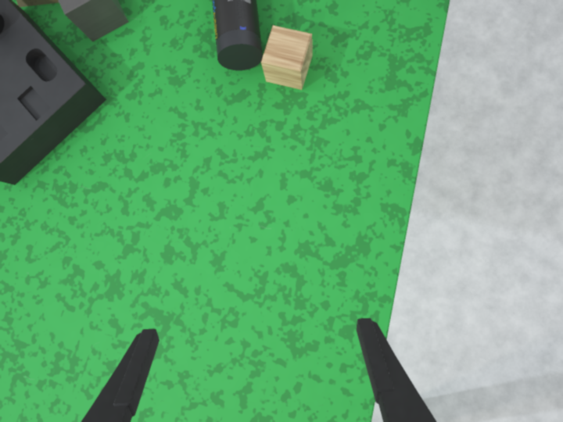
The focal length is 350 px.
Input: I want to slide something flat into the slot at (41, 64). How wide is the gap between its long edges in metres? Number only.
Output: 0.02
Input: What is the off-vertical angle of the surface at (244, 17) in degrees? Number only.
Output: 61
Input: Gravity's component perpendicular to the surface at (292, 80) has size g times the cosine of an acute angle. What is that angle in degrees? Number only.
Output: 90
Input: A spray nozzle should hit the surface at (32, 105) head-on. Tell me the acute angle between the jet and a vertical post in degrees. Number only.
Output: 1
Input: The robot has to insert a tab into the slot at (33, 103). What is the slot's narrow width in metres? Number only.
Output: 0.02
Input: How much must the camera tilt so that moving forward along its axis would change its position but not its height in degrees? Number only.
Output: 81
